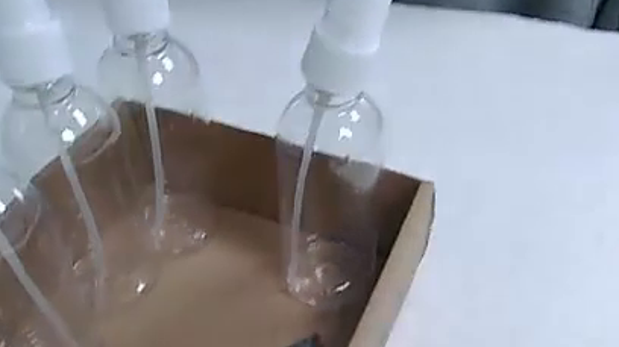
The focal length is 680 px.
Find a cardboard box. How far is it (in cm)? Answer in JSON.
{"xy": [217, 314], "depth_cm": 32.6}
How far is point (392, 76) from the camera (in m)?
0.48
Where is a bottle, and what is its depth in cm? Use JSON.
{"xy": [146, 70], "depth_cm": 27.4}
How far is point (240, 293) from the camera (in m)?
0.34
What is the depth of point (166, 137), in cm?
30.4
